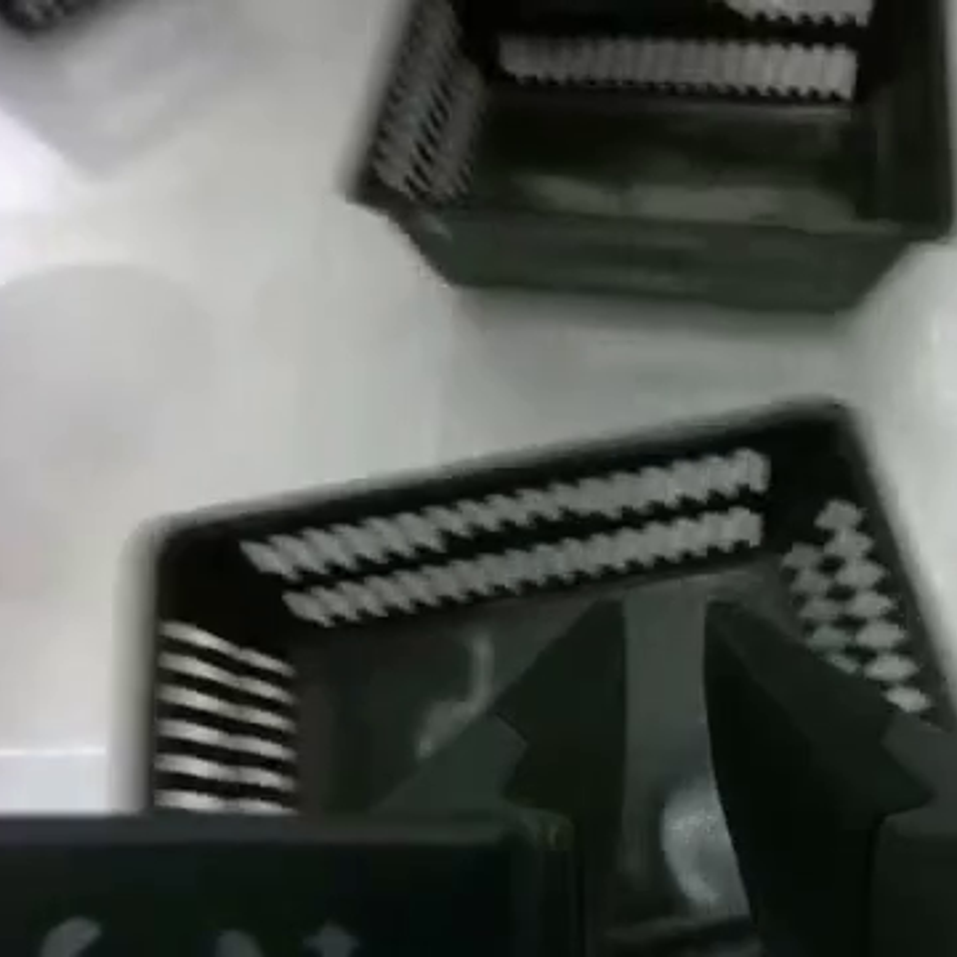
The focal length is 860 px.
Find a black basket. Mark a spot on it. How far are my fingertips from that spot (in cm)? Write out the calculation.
Where the fingertips would meet: pixel (666, 636), depth: about 11.0 cm
Black basket: pixel (681, 147), depth: about 28.9 cm
Ahead = object depth - fingertip depth = 28.9 - 11.0 = 17.9 cm
Right of the fingertips: about 2.2 cm
Down from the fingertips: about -13.3 cm
Straight-line distance = sqrt(ahead^2 + right^2 + down^2) = sqrt(17.9^2 + 2.2^2 + (-13.3)^2) = 22.4 cm
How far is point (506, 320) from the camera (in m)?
0.27
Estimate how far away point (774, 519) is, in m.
0.21
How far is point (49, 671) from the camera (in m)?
0.22
